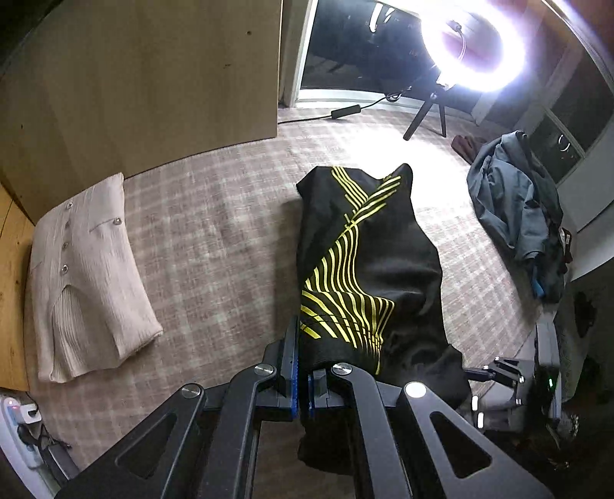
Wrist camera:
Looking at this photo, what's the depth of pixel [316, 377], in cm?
8.0 centimeters
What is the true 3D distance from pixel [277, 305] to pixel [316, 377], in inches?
7.0 inches
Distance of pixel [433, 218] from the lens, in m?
0.353 meters
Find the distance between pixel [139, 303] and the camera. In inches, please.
8.2 inches
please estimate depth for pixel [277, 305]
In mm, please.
255 millimeters
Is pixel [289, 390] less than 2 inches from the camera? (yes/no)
No
